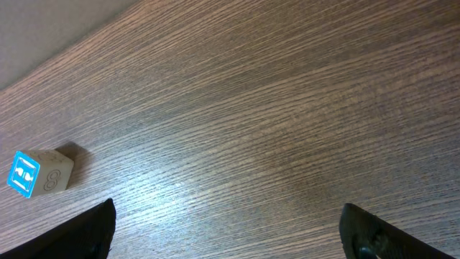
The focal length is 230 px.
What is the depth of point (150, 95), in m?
0.187
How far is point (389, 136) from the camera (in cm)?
14.1
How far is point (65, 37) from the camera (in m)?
0.206
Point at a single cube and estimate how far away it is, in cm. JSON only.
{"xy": [39, 173], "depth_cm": 17.7}
